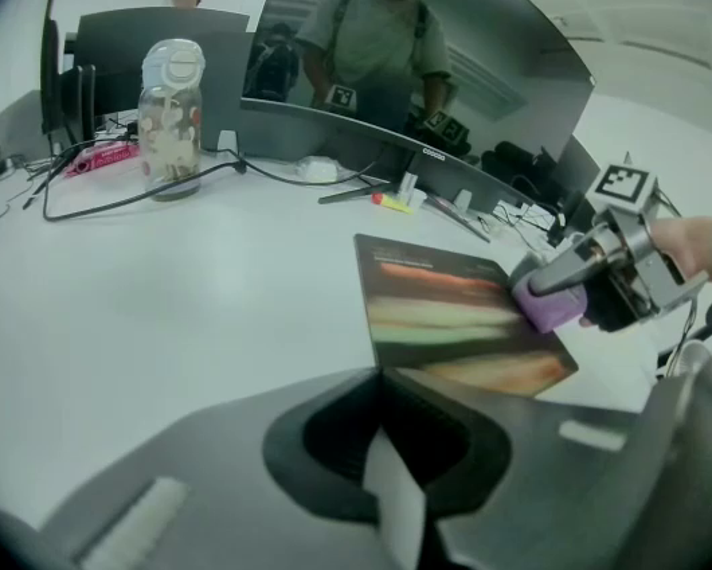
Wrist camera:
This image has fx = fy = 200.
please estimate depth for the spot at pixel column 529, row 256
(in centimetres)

19.1 cm

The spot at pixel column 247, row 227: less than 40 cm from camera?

yes

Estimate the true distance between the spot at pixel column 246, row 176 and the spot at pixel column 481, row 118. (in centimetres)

40.8 cm

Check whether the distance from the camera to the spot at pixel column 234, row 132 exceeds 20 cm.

yes

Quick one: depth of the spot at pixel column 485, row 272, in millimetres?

248 mm

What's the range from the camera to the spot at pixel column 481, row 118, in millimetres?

237 mm

